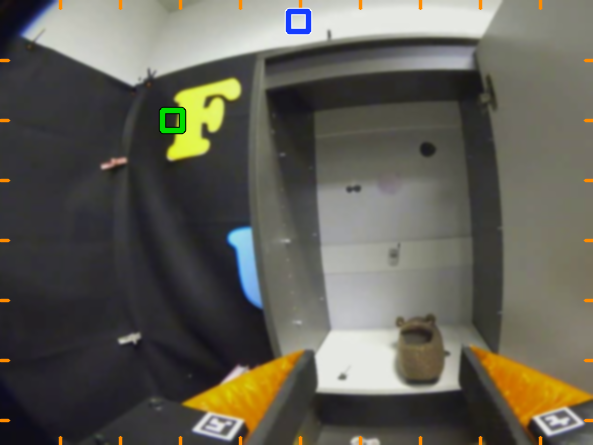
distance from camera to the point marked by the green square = 98.5 centimeters
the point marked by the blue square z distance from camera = 93.1 centimeters
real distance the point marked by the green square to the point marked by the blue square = 63.6 centimeters
